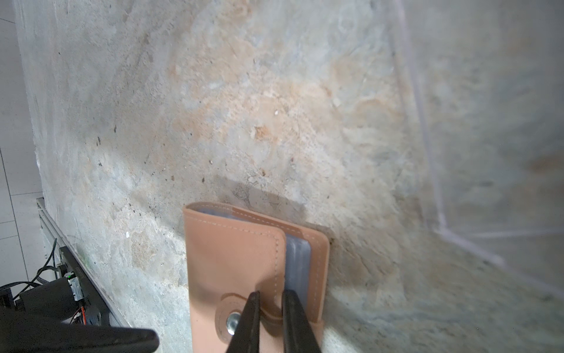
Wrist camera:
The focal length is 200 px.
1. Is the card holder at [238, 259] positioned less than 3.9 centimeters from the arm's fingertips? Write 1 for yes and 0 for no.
1
